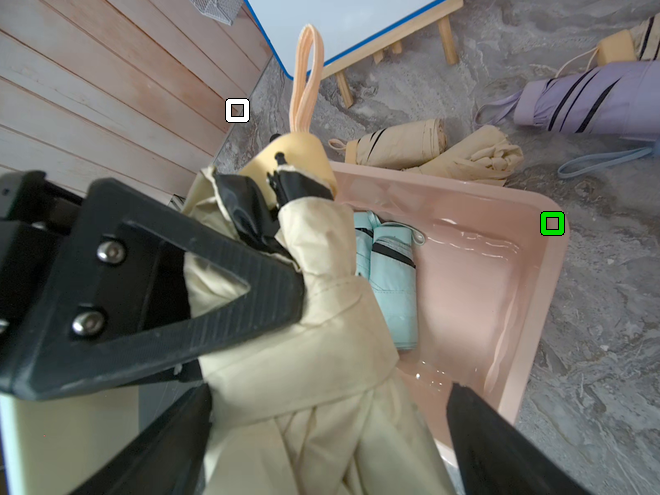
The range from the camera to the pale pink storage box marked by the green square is 8.6in.
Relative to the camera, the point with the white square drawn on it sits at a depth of 29.8in.
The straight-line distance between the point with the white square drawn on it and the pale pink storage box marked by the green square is 30.2in.
